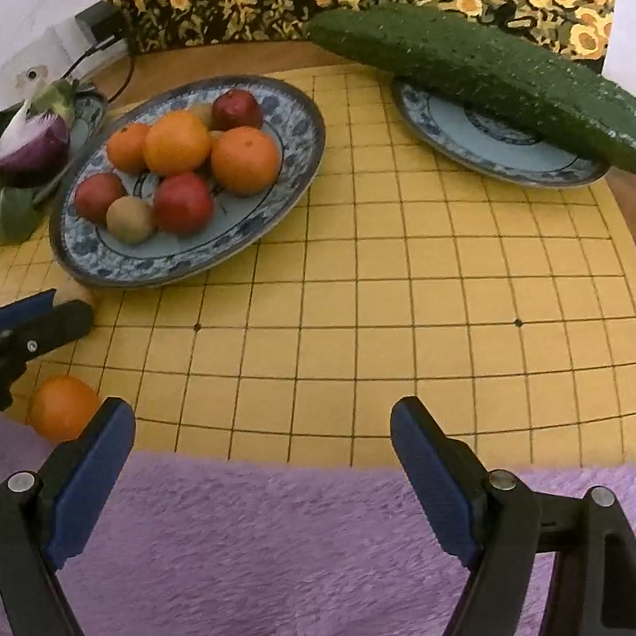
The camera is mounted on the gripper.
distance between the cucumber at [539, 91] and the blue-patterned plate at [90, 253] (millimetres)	262
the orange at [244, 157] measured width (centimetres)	3.4
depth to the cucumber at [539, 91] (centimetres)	14.1
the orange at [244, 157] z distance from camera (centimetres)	17.6
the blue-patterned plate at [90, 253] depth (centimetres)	20.5
